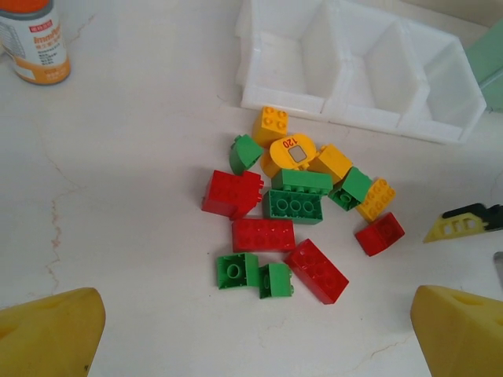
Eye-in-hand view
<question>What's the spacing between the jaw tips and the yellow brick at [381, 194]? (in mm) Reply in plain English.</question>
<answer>358 millimeters, roughly.</answer>
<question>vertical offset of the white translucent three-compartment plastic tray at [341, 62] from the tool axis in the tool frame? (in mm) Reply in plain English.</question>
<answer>It's 48 millimeters up.</answer>
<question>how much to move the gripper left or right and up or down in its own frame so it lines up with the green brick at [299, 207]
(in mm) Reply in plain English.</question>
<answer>It's 50 millimeters right and 96 millimeters down in the gripper's frame.</answer>
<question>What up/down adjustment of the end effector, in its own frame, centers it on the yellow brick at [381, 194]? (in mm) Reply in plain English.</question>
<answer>Go 112 millimeters down.</answer>
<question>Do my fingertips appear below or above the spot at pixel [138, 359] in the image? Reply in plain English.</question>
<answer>The fingertips appear above the spot at pixel [138, 359] in the image.</answer>
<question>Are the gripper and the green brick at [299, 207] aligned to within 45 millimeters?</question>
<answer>No</answer>
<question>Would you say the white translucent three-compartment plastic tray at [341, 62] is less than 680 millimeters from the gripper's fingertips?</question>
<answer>Yes</answer>
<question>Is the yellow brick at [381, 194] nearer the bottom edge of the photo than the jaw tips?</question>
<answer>No.</answer>
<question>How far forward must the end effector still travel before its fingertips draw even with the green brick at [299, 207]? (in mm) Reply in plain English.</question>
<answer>Approx. 231 millimeters.</answer>
